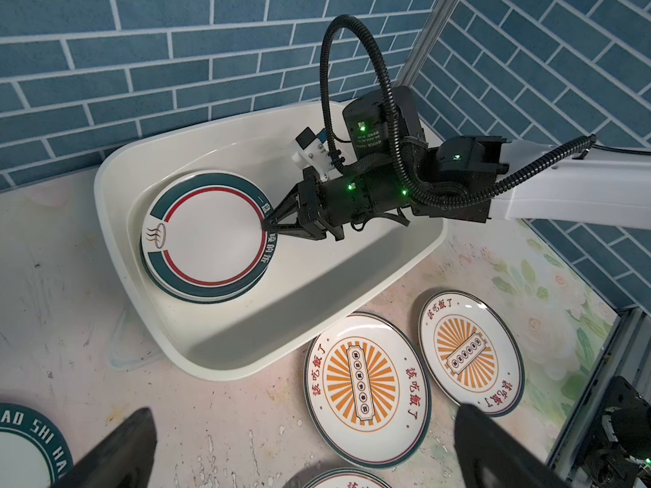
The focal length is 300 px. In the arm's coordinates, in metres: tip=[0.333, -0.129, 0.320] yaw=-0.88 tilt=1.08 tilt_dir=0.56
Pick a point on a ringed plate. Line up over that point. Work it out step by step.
Ringed plate: pixel (209, 237)
Spot straight below the gripper: (229, 455)
Offset right in the image ≈ -0.062 m
Offset up in the image ≈ 0.243 m
Image right, in the arm's axes = (cos(yaw), sin(yaw)) = (cos(-0.88), sin(-0.88)) = (0.637, -0.771)
Image up, in the arm's axes = (-sin(yaw), cos(yaw)) = (0.771, 0.637)
Move = offset right × image right + offset up × image up = -0.062 × (0.637, -0.771) + 0.243 × (0.771, 0.637) = (0.148, 0.203) m
New position = tip + move = (0.333, -0.129) + (0.148, 0.203) = (0.481, 0.074) m
Distance to move = √(0.148² + 0.203²) = 0.251 m
Lined up before moving (within 0.02 m)? 0.251 ≥ 0.02, so no
